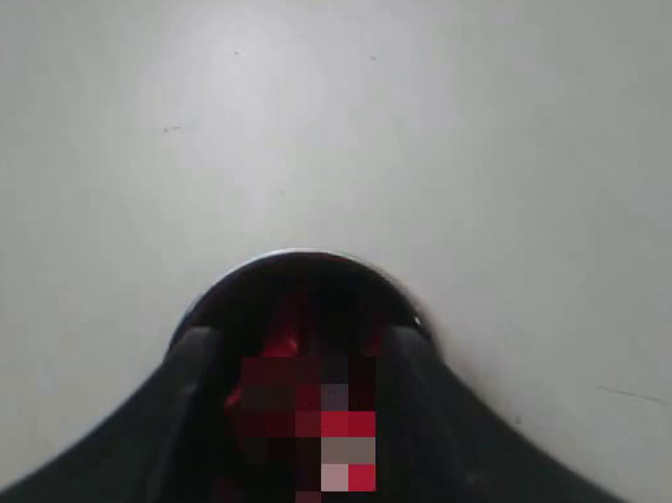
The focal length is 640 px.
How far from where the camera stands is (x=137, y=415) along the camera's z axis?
85mm

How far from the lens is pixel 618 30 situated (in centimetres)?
23.1

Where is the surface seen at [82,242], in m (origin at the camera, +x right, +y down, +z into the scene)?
(-0.101, -0.004, 0.250)

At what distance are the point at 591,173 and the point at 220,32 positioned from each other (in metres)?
0.156

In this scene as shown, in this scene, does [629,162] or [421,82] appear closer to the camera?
[629,162]

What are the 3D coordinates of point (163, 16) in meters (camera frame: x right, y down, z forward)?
(-0.075, -0.103, 0.270)

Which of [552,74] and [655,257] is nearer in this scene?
[655,257]

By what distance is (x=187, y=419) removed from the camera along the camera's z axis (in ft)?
0.284

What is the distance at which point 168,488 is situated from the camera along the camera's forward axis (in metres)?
0.076

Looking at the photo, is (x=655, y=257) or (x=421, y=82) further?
(x=421, y=82)

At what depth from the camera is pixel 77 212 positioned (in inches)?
9.98

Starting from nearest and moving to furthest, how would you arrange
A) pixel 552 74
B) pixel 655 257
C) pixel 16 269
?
pixel 655 257
pixel 552 74
pixel 16 269

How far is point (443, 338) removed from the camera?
8.53 inches

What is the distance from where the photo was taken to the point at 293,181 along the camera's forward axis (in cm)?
24.0

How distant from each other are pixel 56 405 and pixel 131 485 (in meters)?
0.187

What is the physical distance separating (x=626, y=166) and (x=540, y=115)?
0.033 m

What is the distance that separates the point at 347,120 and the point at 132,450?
0.182m

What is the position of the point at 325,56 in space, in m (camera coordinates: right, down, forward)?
(-0.004, -0.078, 0.250)

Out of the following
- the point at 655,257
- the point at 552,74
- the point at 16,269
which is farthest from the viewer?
the point at 16,269

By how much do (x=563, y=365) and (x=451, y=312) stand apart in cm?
3.7

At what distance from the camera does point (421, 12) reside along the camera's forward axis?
0.247 meters

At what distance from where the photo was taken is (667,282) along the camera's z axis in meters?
0.209

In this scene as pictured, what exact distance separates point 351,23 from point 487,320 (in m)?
0.127
